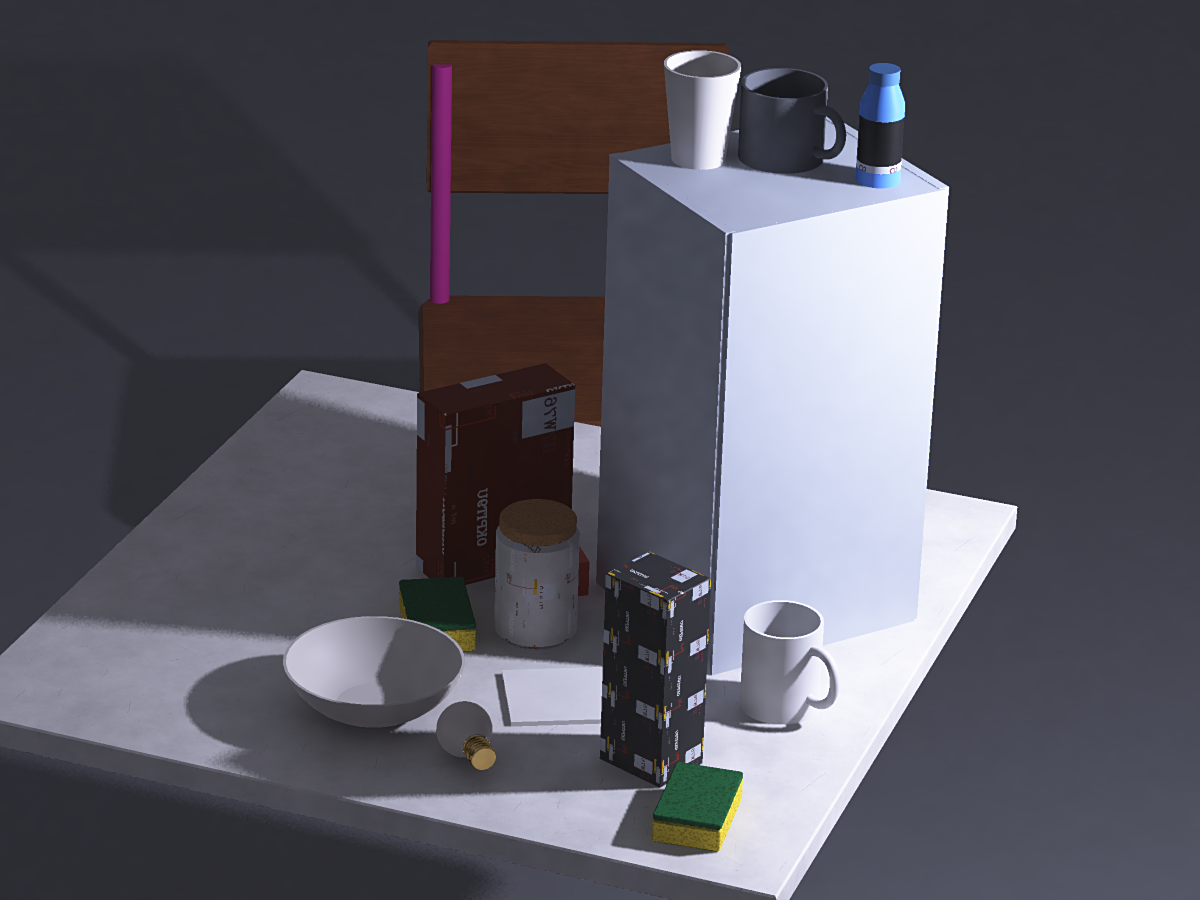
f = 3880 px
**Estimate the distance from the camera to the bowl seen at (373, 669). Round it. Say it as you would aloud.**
three hundred eighty-eight centimetres

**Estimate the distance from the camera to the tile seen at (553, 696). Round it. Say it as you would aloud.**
three hundred eighty-five centimetres

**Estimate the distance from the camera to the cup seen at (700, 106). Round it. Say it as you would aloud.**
three hundred seventy-nine centimetres

